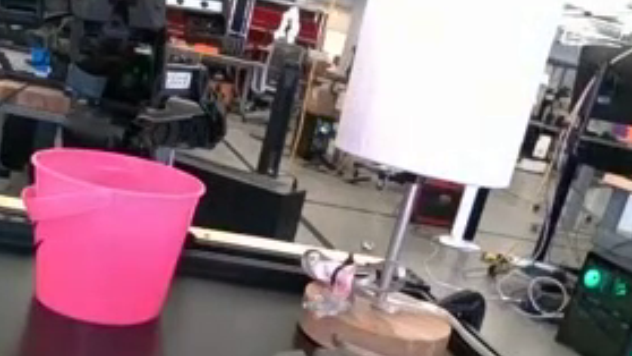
the pink bucket near (107,200), width Answer: 12.0 centimetres
Give me the range from the camera to the pink bucket near (107,200). Answer: 55.0 centimetres
